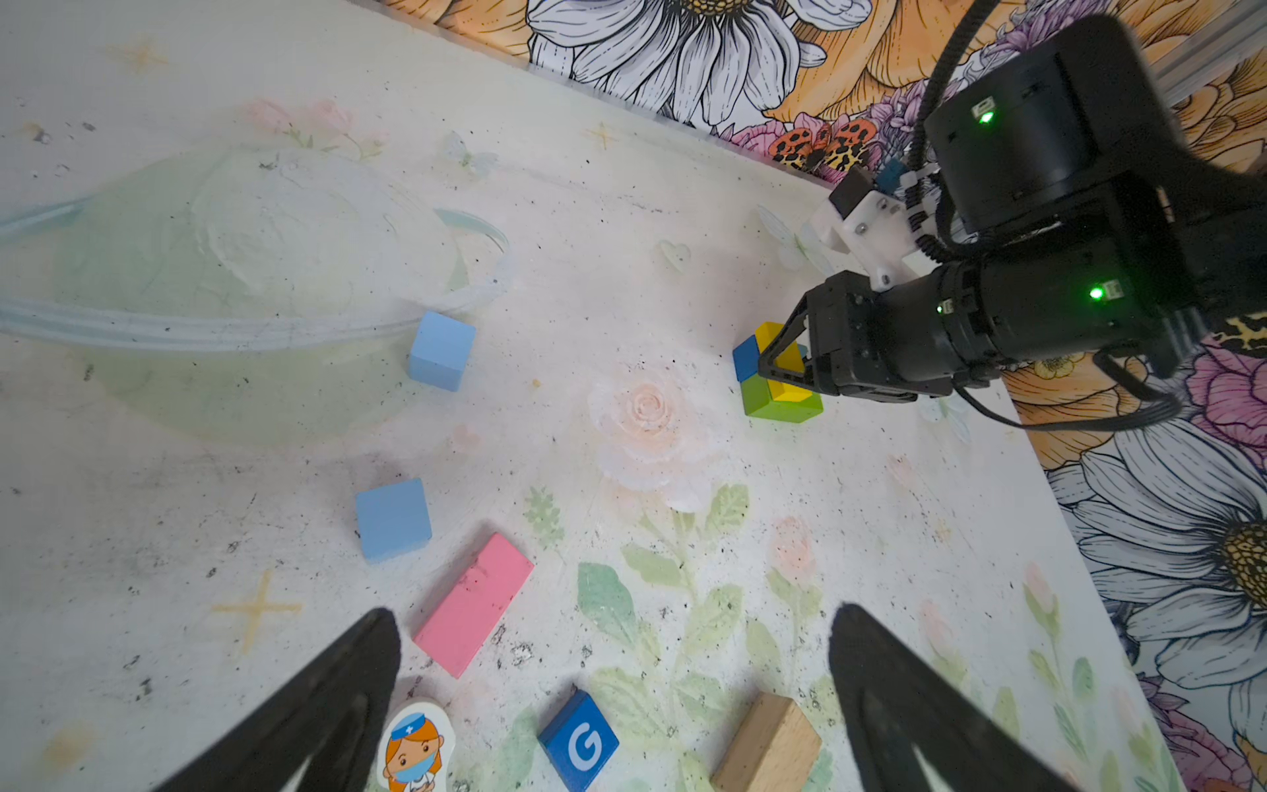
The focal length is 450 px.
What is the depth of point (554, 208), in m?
0.377
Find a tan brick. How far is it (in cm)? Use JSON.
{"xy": [767, 748], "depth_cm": 25.0}
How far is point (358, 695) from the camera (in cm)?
8.0
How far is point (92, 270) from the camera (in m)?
0.226
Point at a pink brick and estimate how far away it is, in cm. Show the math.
Pixel: (472, 602)
Endpoints: (452, 586), (499, 622)
Size in pixels = √((499 − 452)² + (622 − 586)²) = 59 px
Actual size ≈ 3.0 cm
Depth = focal length × actual size / size in pixels = 450 × 3.0 / 59 = 22.9 cm
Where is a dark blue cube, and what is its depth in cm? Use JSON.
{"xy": [744, 358], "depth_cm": 38.6}
